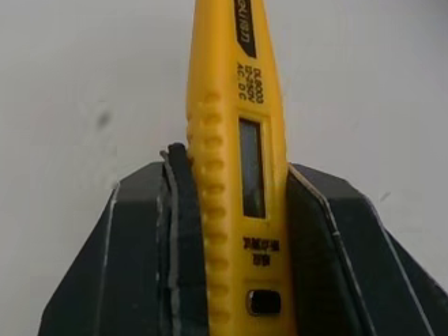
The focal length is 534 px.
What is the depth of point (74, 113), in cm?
15.0
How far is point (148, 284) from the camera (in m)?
0.06
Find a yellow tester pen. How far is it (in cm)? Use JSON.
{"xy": [226, 45], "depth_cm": 9.6}
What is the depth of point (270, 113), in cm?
9.3
